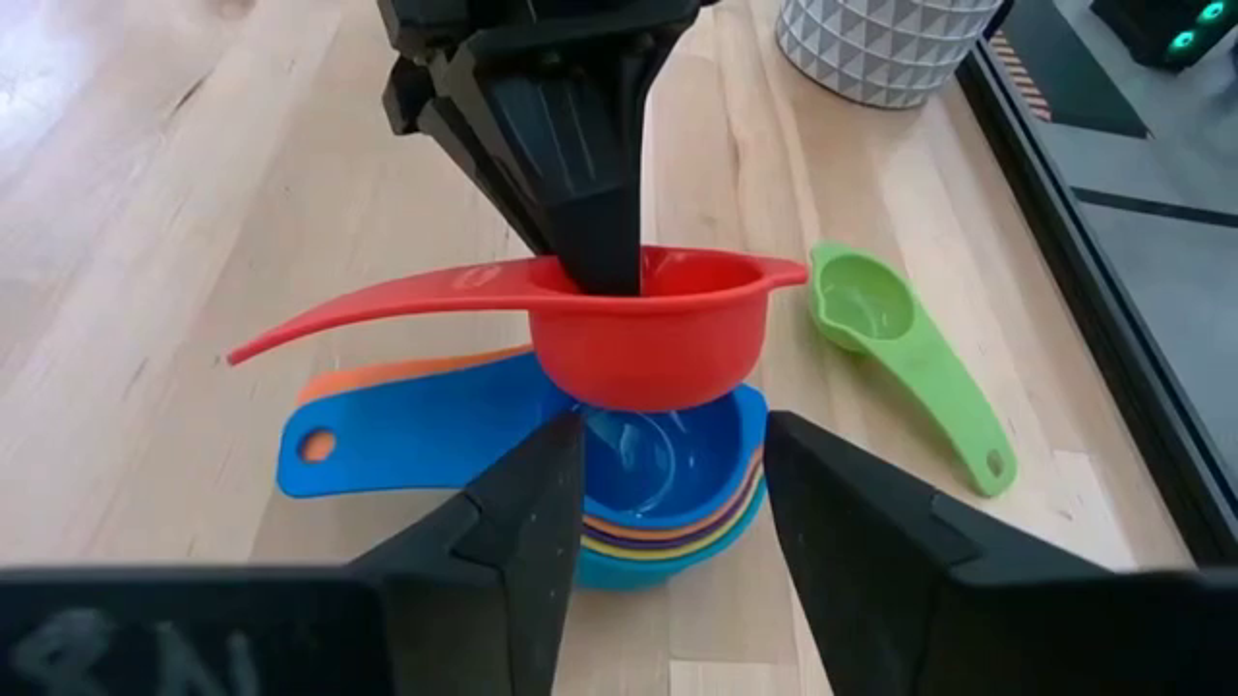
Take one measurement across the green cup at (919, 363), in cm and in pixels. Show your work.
Actual size ≈ 12.9 cm
Opposite edges: (811, 252), (1016, 463)
Size in the image = sqrt((1016 - 811)^2 + (463 - 252)^2) = 294 px
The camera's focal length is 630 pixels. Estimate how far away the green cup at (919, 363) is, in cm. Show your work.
Distance = focal length * actual size / size in the image = 630 * 12.9 / 294 = 27.6 cm
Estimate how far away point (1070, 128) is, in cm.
200.6
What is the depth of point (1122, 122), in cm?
210.3
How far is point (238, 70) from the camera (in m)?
0.324
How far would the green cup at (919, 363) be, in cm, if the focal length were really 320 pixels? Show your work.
Distance = focal length * actual size / size in the image = 320 * 12.9 / 294 = 14.0 cm
